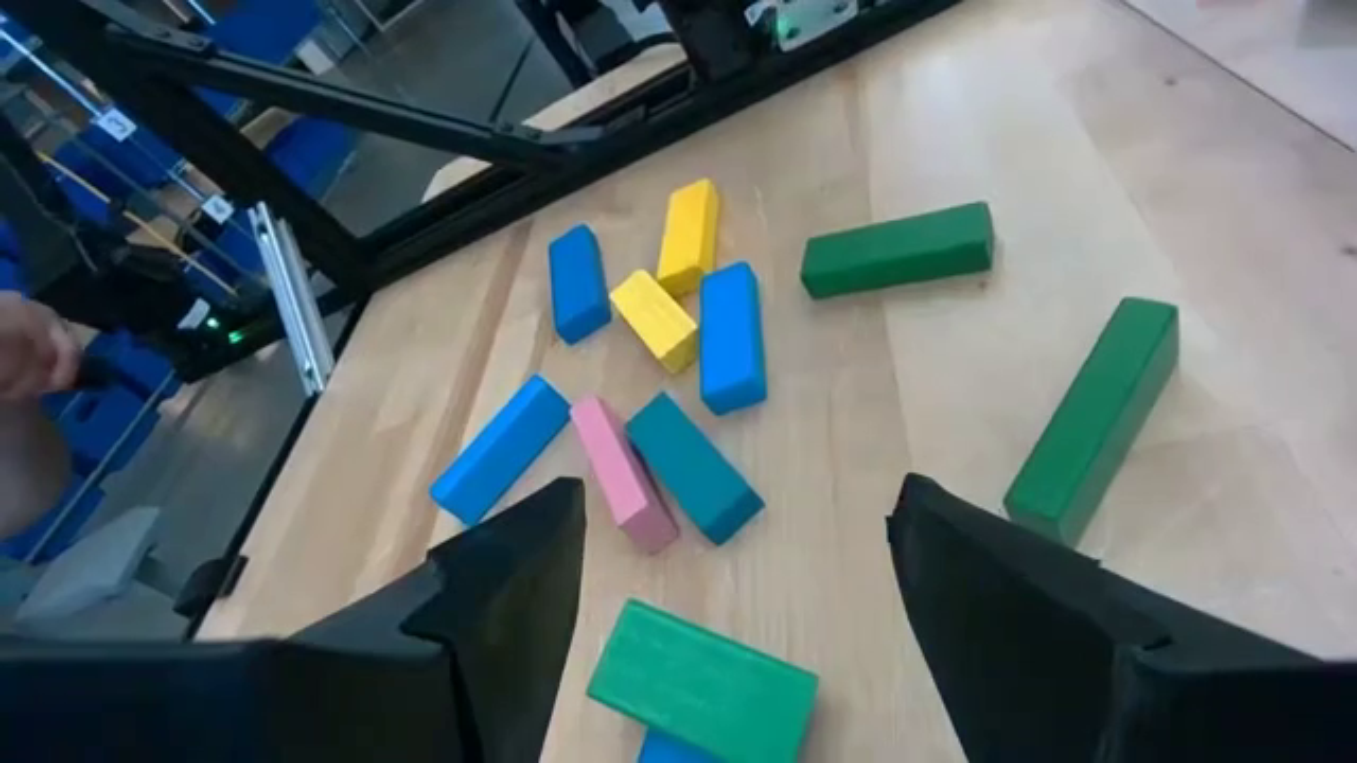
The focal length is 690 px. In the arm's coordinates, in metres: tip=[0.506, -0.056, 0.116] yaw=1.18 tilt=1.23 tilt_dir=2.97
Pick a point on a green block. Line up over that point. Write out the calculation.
Green block: at (700, 677)
Spot straight below the gripper: (947, 732)
Offset right in the picture ~ -0.056 m
Offset up in the picture ~ 0.016 m
Picture right, in the arm's axes = (cos(yaw), sin(yaw)) = (cos(1.18), sin(1.18)) = (0.381, 0.925)
Picture up, in the arm's axes = (-sin(yaw), cos(yaw)) = (-0.925, 0.381)
Move = offset right * picture right + offset up * picture up = -0.056 * (0.381, 0.925) + 0.016 * (-0.925, 0.381) = (-0.036, -0.046) m
Target = tip + move = (0.506, -0.056) + (-0.036, -0.046) = (0.470, -0.102) m
Length of the move = sqrt((-0.036)**2 + (-0.046)**2) = 0.058 m
Lined up before moving (within 0.02 m)? 0.058 >= 0.02, so no
